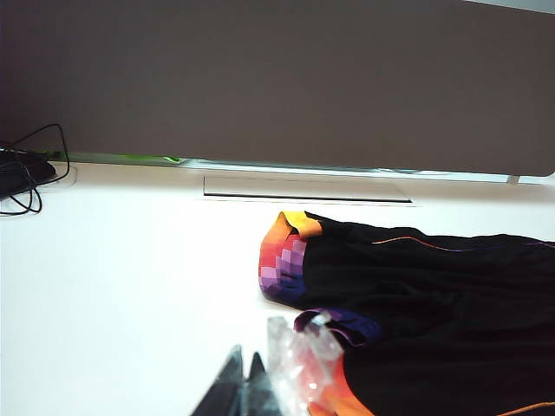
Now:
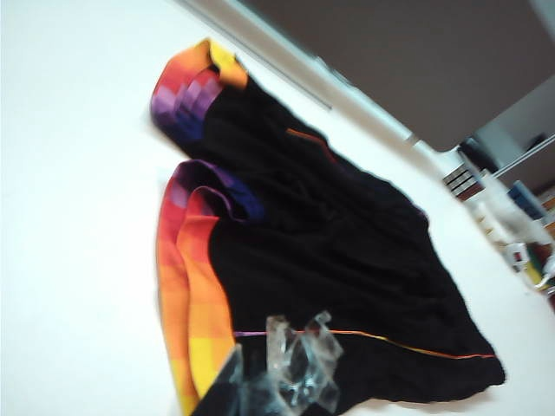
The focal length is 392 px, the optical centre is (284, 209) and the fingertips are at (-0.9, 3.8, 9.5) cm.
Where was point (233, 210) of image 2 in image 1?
[351, 338]
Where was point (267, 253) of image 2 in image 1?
[403, 363]
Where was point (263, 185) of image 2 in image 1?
[370, 303]
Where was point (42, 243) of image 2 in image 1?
out of view
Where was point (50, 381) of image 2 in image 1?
out of view
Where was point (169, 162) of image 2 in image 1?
[288, 322]
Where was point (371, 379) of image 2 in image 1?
out of view
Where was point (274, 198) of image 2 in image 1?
[386, 309]
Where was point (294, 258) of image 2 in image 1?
[431, 356]
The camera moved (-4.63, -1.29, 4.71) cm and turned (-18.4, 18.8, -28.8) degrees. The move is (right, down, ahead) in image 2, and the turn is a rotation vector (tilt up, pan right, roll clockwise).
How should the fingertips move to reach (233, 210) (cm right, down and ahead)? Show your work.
In image 1: (351, 338)
Lens distortion: small
With the camera's turn undone = (351, 338) rotated by (18.4, -18.8, 28.8) degrees = (188, 197)
Disparity in x = 188 − 233 = -45 px
Pixels from centre = 188 − 284 = -96 px
Depth = (focal length × move right − pixels from centre × move ahead) ÷ disparity = (392 × (-4.63) − (-96) × 4.71) ÷ (-45) = (-1814.96 − (-452.16)) ÷ (-45) = -1362.8 ÷ (-45) = 30.3 cm
Right of the camera = (x − centre x) × depth ÷ focal length = (233 − 284) × 30.3 ÷ 392 = -3.9 cm
Down from the camera = (y − centre y) × depth ÷ focal length = (210 − 209) × 30.3 ÷ 392 = 0.1 cm
From the fingertips = (right, down, depth) − fingertips = (-3.9, 0.1, 30.3) − (-0.9, 3.8, 9.5) = (-3.0, -3.7, 20.8) cm
Between the fingers? no
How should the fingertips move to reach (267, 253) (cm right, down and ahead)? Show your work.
In image 1: (403, 363)
Lens distortion: small
With the camera's turn undone = (403, 363) rotated by (18.4, -18.8, 28.8) degrees = (221, 236)
Disparity in x = 221 − 267 = -46 px
Pixels from centre = 221 − 284 = -63 px
Depth = (focal length × move right − pixels from centre × move ahead) ÷ disparity = (392 × (-4.63) − (-63) × 4.71) ÷ (-46) = (-1814.96 − (-296.73)) ÷ (-46) = -1518.23 ÷ (-46) = 33.0 cm
Right of the camera = (x − centre x) × depth ÷ focal length = (267 − 284) × 33.0 ÷ 392 = -1.4 cm
Down from the camera = (y − centre y) × depth ÷ focal length = (253 − 209) × 33.0 ÷ 392 = 3.7 cm
From the fingertips = (right, down, depth) − fingertips = (-1.4, 3.7, 33.0) − (-0.9, 3.8, 9.5) = (-0.5, -0.1, 23.5) cm
Between the fingers? no
